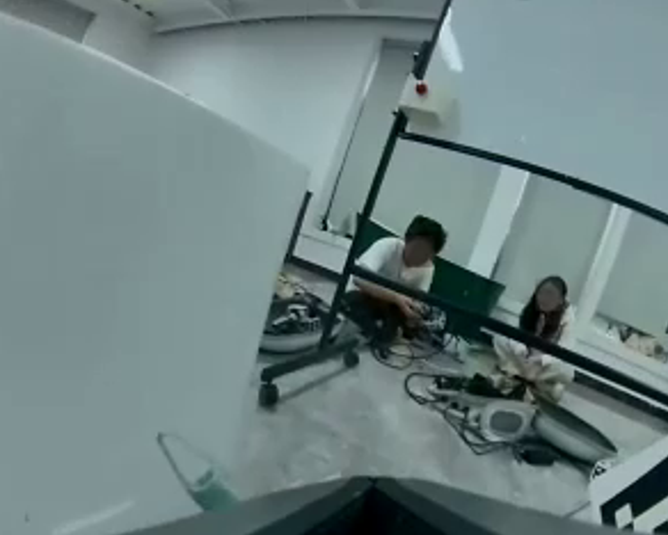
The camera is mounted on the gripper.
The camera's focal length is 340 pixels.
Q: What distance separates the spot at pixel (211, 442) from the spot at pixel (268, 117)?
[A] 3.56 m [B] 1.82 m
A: A
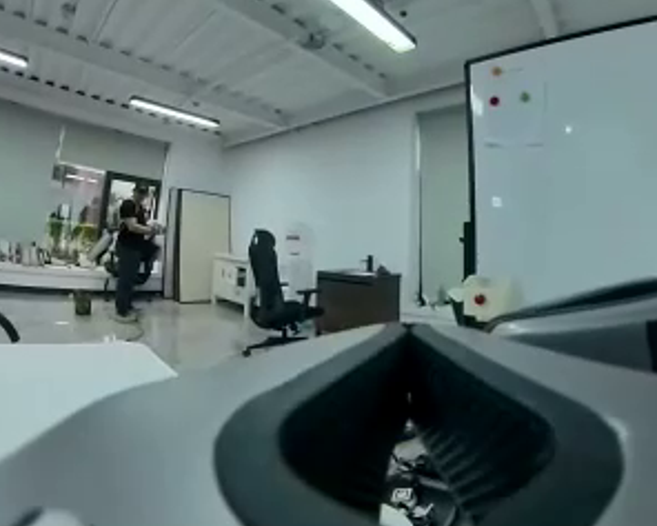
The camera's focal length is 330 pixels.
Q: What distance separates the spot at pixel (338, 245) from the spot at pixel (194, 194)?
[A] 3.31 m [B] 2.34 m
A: B
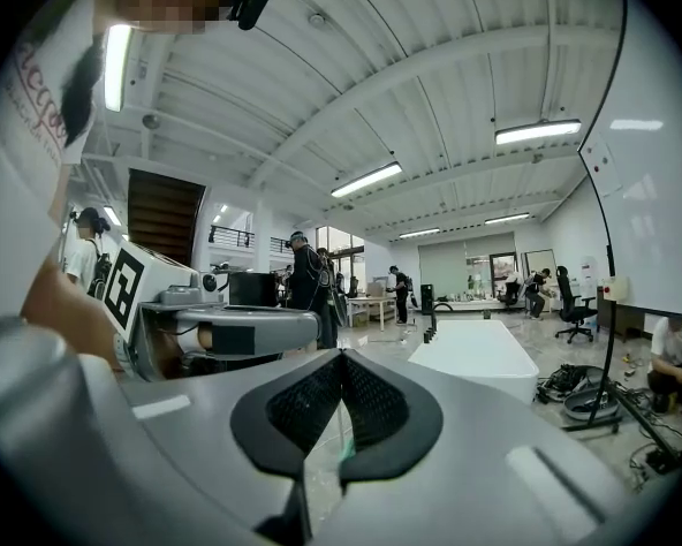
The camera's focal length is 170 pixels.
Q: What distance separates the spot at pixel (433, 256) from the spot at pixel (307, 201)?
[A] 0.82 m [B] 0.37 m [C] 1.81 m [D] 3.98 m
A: D
